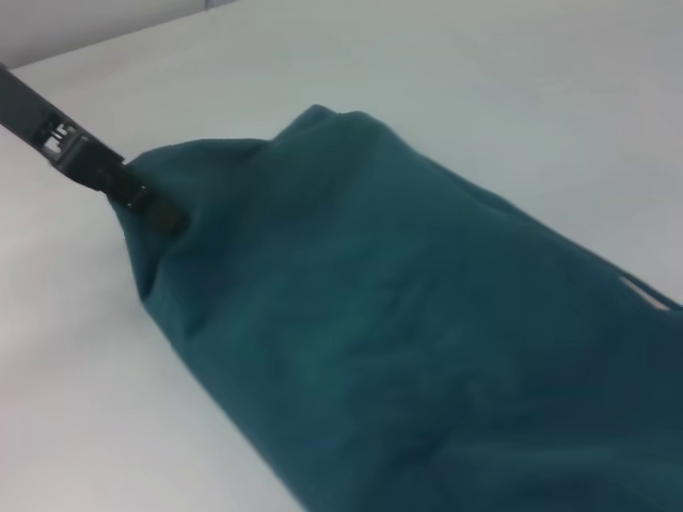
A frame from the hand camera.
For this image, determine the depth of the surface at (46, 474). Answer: 13 inches
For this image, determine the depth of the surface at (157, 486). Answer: 12 inches
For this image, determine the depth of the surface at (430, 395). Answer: 13 inches
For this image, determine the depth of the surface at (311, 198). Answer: 17 inches
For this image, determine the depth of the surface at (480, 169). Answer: 19 inches
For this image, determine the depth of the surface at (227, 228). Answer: 16 inches
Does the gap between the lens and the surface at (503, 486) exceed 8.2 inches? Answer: yep
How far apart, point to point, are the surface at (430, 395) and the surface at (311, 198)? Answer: 6 inches
